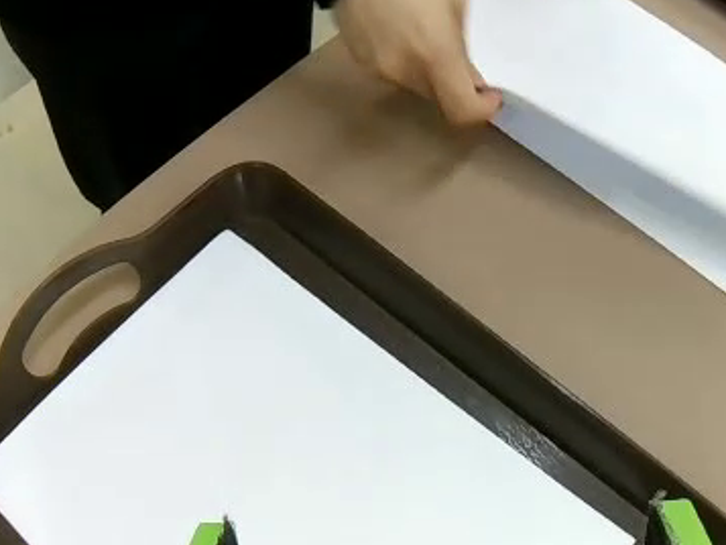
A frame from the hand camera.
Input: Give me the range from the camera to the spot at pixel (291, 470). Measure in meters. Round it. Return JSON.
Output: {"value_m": 0.37}
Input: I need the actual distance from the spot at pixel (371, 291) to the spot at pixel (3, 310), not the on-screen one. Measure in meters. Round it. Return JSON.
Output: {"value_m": 0.22}
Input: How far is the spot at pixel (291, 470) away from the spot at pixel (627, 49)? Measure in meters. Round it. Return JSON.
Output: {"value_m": 0.43}
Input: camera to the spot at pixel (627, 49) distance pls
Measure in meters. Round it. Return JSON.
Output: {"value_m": 0.56}
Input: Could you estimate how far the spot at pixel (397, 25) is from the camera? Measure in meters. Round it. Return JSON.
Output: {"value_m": 0.43}
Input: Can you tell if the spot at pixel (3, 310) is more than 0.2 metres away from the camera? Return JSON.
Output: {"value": true}
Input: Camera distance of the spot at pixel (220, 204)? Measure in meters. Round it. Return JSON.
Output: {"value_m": 0.44}
